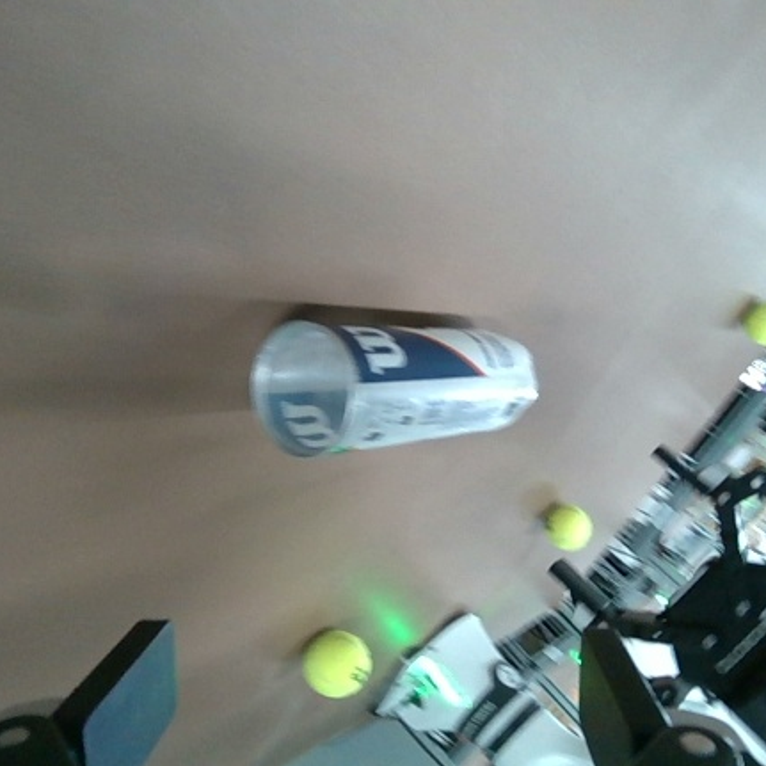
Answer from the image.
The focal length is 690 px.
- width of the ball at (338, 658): 7.2 centimetres
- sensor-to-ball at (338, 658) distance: 70.1 centimetres
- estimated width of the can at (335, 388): 6.6 centimetres
